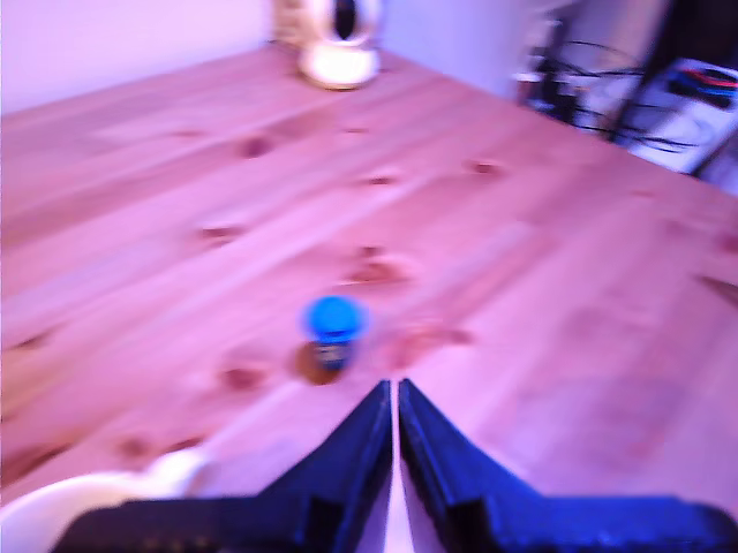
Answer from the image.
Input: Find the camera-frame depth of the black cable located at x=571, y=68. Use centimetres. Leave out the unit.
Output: 139.3
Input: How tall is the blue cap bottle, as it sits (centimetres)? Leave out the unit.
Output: 4.2
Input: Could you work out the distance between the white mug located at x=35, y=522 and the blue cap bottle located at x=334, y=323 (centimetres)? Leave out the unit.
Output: 16.9
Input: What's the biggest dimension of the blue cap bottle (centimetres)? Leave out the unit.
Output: 4.8
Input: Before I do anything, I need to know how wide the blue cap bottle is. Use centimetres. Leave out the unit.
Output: 2.8
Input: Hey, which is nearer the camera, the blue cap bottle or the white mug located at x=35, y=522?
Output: white mug
